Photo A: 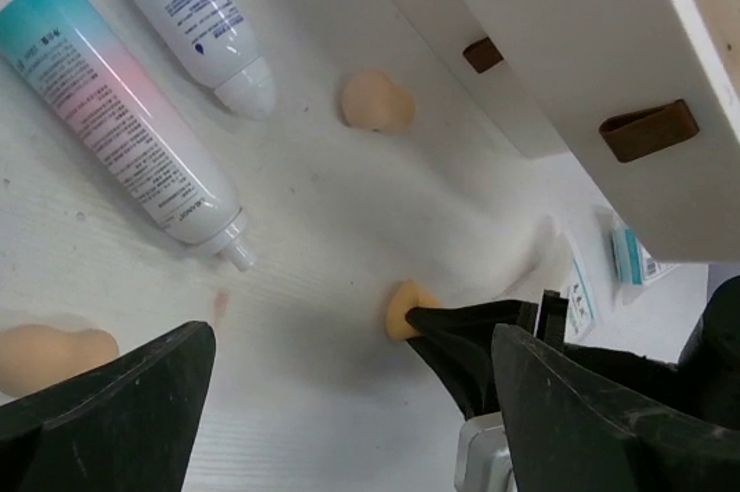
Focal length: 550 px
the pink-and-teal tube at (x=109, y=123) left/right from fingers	Left: 11.4 cm
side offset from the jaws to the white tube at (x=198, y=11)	Left: 8.2 cm
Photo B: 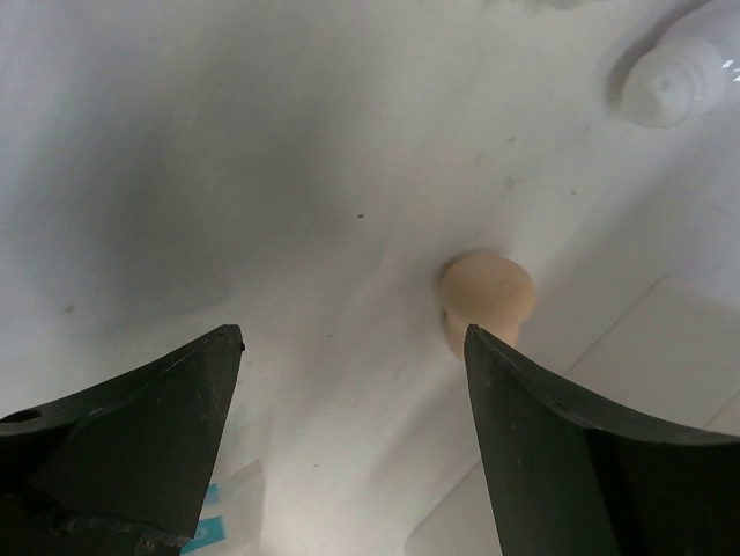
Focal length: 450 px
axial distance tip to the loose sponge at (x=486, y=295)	3.7 cm
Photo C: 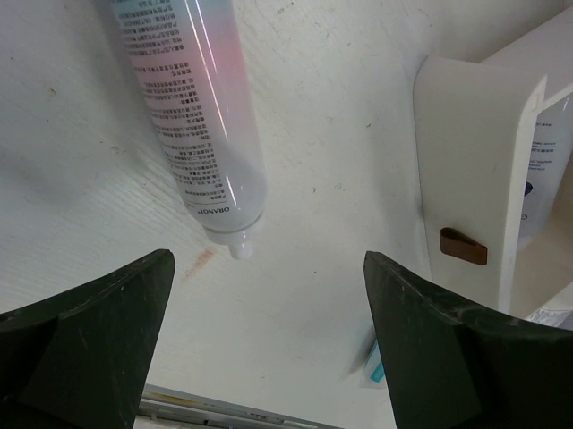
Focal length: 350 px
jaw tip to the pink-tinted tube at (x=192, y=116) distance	6.5 cm
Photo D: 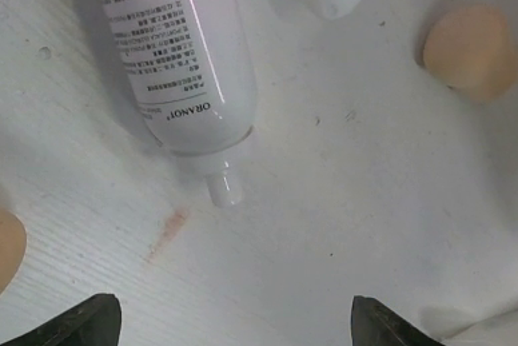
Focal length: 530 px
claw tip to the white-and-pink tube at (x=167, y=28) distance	9.0 cm
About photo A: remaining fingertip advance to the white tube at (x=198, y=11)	19.1 cm
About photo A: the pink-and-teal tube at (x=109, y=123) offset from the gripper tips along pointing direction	12.5 cm
